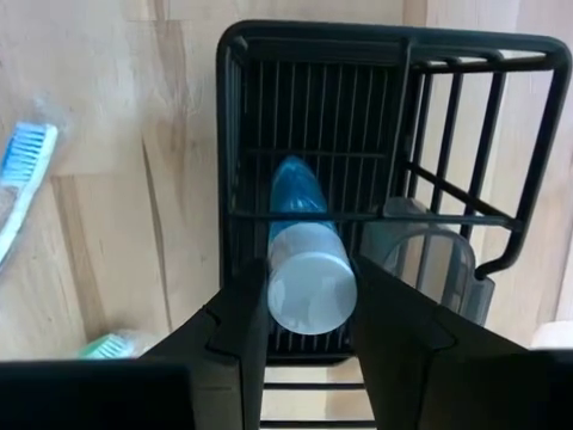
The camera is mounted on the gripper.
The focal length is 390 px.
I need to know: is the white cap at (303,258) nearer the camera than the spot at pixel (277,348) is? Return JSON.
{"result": true}
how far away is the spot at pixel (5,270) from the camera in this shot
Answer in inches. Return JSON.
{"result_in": 7.2}
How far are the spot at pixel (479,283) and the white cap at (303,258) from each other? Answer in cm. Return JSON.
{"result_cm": 6.3}
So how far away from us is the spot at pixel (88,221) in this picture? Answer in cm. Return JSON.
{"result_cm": 18.1}
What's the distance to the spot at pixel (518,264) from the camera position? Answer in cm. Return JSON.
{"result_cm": 21.9}
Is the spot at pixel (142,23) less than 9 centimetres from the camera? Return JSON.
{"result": false}
